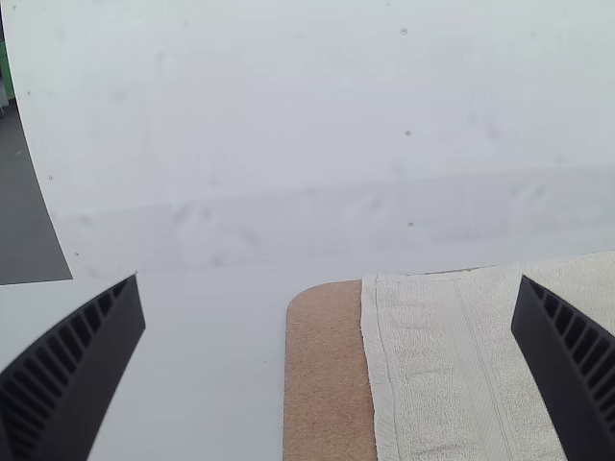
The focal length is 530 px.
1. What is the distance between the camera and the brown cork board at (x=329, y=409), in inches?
13.6in
